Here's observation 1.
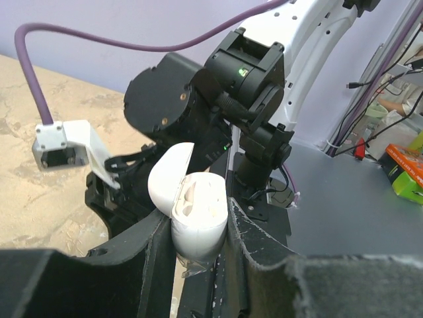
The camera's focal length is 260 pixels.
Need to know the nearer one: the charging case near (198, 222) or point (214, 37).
charging case near (198, 222)
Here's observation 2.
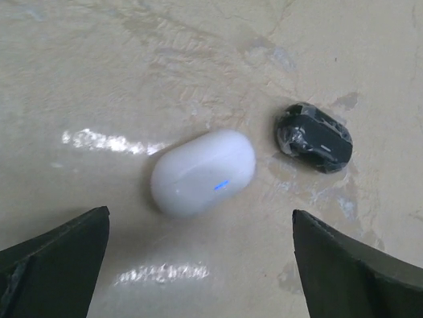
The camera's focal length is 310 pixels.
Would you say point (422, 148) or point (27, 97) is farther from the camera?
point (422, 148)
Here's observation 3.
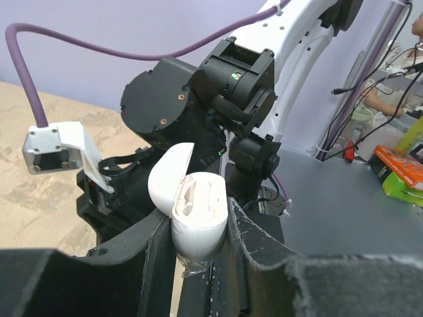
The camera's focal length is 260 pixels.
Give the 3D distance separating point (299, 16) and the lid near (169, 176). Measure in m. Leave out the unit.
0.265
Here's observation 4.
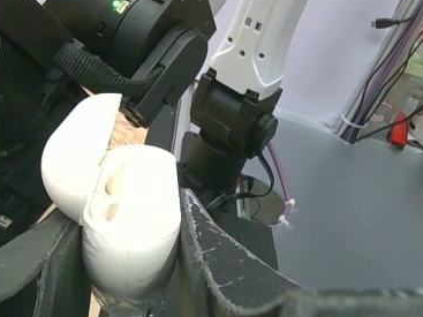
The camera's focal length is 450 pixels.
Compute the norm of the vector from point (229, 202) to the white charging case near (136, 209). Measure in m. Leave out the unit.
0.417
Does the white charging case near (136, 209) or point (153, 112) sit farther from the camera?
point (153, 112)
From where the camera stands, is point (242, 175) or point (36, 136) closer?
point (36, 136)
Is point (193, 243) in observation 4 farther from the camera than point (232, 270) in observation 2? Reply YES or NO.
NO
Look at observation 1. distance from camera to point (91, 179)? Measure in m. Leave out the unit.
0.254
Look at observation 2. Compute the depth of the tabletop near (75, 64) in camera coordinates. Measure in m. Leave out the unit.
0.163
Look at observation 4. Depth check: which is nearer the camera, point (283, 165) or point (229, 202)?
point (229, 202)
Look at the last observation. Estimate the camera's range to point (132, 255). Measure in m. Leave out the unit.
0.103
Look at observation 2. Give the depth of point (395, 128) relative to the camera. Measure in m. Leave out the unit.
0.294
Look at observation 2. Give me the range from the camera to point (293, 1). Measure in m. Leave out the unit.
0.236
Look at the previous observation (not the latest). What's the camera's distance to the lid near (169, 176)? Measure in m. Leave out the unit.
0.109
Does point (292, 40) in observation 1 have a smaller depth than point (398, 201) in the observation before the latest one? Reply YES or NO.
YES
